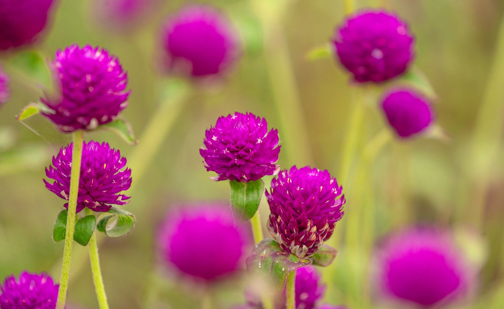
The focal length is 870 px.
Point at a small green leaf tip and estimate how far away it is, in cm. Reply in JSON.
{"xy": [246, 198], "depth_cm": 22.4}
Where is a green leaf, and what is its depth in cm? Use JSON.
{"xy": [273, 263], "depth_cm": 21.8}
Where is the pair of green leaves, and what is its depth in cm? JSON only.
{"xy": [88, 225], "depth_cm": 21.8}
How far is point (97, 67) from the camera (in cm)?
21.6
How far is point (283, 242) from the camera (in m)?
0.23
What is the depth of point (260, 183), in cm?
22.9
